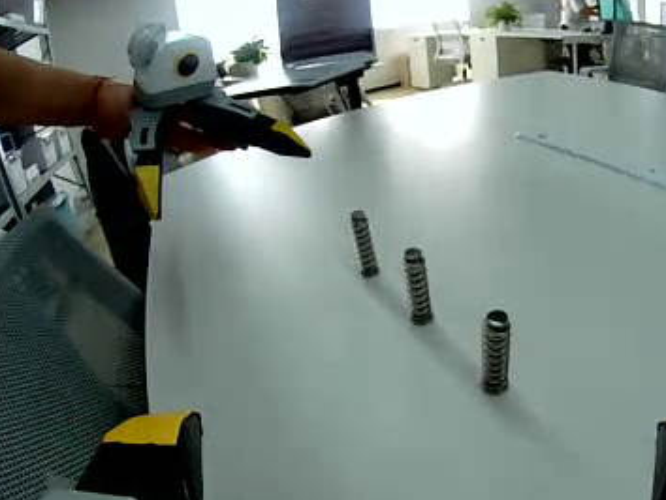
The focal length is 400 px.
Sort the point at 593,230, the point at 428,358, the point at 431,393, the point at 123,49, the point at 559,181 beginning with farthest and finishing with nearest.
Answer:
1. the point at 123,49
2. the point at 559,181
3. the point at 593,230
4. the point at 428,358
5. the point at 431,393

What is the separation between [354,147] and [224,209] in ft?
0.813

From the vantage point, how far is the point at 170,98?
31.6 centimetres

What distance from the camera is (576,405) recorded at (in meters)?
0.185

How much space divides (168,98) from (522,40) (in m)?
3.982

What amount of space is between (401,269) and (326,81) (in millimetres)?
598

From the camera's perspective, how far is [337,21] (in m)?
0.917

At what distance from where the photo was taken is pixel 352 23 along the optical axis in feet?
2.937

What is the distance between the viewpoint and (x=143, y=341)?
36.9cm

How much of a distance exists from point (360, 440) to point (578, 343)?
154mm

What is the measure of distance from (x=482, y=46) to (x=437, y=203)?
375.7 centimetres

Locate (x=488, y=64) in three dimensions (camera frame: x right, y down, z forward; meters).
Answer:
(1.448, -1.821, 3.374)

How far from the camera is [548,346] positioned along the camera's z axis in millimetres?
227

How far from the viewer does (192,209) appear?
576mm

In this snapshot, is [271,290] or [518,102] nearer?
[271,290]

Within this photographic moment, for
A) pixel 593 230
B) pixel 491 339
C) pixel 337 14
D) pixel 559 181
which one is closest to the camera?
pixel 491 339

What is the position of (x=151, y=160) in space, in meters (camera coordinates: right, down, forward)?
(-0.162, -0.074, 0.320)

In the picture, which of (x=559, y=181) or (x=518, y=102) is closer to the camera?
(x=559, y=181)

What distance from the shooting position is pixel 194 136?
14.65 inches

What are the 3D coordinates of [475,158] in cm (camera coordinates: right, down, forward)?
(19.5, -12.7, 51.9)

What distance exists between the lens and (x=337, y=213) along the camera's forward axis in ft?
1.503

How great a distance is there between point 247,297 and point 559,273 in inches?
10.58

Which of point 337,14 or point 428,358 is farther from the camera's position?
point 337,14
